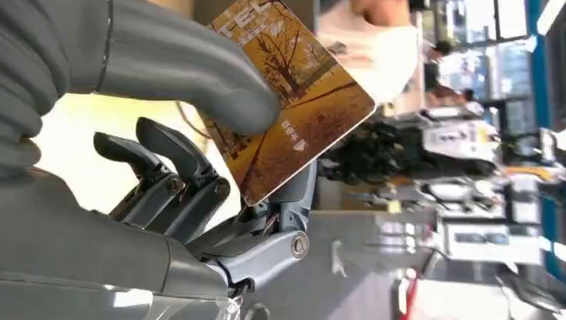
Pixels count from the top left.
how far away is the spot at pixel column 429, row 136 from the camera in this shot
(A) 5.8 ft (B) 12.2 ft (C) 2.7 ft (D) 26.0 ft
A
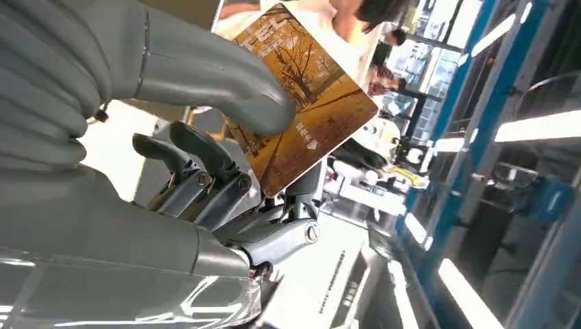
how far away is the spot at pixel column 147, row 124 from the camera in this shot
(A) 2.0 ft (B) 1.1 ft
A
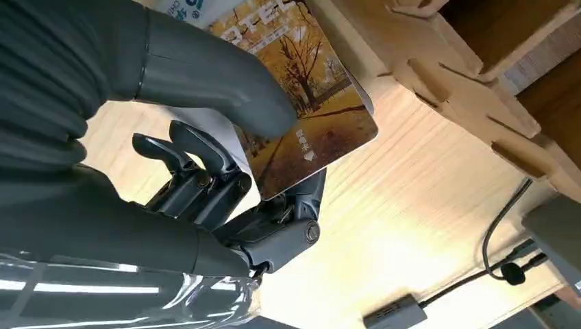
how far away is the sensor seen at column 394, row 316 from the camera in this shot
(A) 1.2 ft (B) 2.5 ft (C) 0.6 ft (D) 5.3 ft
A
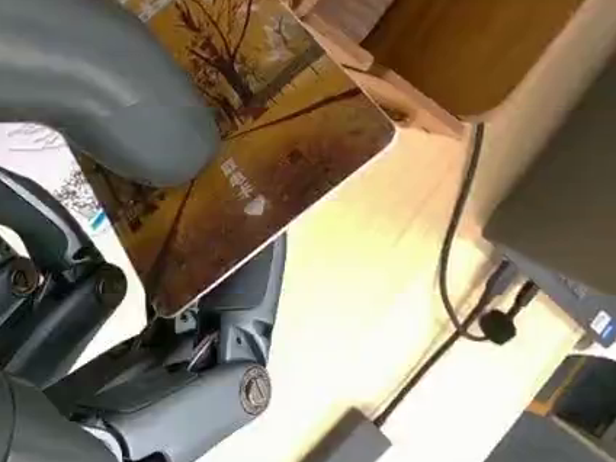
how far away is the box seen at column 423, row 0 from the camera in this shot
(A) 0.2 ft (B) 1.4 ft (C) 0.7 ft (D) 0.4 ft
C
